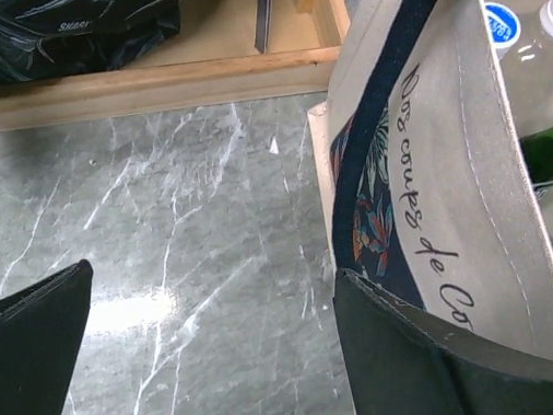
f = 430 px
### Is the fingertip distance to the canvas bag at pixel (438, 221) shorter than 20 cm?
yes

